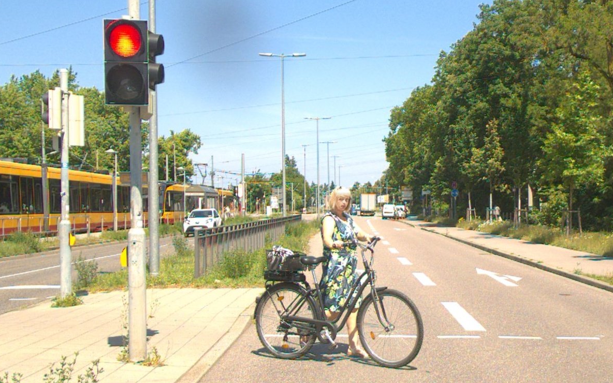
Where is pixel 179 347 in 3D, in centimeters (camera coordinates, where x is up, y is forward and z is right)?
(-154, 876, -131)

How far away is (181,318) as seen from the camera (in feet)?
35.2

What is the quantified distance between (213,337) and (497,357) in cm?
318

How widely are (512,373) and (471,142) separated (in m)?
51.7

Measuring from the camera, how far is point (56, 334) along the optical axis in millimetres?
9468

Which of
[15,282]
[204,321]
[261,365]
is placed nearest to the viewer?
[261,365]

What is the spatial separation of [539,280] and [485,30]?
1847 inches

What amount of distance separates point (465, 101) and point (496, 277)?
43040 mm

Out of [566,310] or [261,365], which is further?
[566,310]

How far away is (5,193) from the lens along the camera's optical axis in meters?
36.6

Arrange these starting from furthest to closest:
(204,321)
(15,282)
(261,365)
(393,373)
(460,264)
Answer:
(460,264) → (15,282) → (204,321) → (261,365) → (393,373)

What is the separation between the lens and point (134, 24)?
7536mm

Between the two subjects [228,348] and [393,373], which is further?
[228,348]

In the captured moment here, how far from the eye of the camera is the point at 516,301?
13250mm

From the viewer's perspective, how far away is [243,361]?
27.0 feet

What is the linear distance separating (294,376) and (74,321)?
13.5 feet

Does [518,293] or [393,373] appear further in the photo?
[518,293]

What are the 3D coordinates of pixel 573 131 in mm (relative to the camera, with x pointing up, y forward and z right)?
(2139, 30696, 10014)

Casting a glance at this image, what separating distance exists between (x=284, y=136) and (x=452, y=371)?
34691 millimetres

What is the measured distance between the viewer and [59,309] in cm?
1244

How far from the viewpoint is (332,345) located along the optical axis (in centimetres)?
802

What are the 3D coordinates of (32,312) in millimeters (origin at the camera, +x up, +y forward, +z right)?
(-1653, 12341, -3914)

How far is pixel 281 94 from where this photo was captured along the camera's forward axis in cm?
4178
